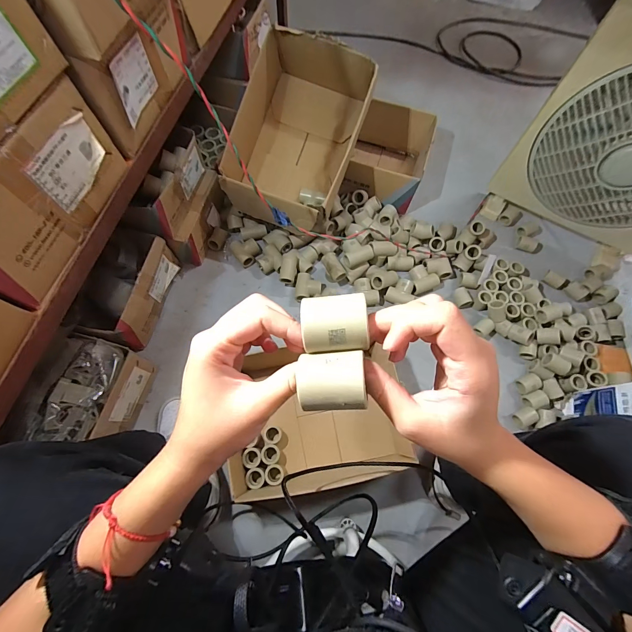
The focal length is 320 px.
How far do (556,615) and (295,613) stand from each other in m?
0.200

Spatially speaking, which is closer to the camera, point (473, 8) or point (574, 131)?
point (574, 131)

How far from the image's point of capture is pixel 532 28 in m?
1.021

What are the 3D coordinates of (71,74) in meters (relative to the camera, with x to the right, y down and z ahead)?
(-0.252, -0.248, 0.326)

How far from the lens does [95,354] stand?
546 mm

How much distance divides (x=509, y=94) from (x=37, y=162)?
1.205 metres

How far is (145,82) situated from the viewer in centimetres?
41.6

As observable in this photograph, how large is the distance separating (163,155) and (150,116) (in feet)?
0.628

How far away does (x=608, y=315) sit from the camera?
70.0 cm

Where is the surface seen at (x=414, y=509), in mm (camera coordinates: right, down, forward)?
(185, 361, 592)

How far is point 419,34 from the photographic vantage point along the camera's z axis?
39.00 inches

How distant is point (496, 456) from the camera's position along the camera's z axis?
18.5 centimetres

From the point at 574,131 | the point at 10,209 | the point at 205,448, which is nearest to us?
the point at 205,448

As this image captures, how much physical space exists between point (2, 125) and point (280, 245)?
0.511 m

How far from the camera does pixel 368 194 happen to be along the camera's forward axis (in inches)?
30.12

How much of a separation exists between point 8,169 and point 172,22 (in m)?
0.318

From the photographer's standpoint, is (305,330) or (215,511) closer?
(305,330)

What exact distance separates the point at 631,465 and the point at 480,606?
0.171 metres

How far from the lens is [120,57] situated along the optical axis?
367 mm

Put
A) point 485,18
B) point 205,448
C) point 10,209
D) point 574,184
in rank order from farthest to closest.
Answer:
point 485,18
point 574,184
point 10,209
point 205,448

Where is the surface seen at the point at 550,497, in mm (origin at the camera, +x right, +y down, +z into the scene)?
(138, 106, 186)

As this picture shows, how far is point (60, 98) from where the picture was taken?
314 millimetres

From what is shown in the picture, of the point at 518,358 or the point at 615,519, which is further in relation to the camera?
the point at 518,358
